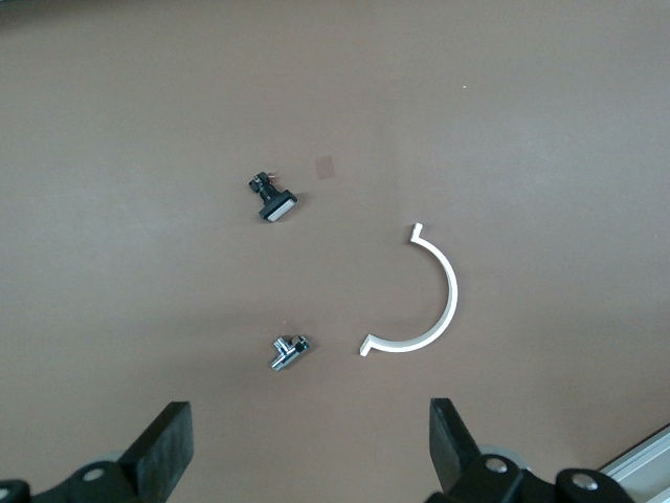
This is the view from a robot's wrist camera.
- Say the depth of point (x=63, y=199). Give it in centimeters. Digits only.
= 59
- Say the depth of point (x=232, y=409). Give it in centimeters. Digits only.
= 59
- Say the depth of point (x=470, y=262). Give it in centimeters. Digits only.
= 55
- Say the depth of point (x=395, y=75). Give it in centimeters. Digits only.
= 54
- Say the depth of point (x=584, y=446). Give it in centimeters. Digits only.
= 55
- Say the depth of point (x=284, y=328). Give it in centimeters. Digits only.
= 57
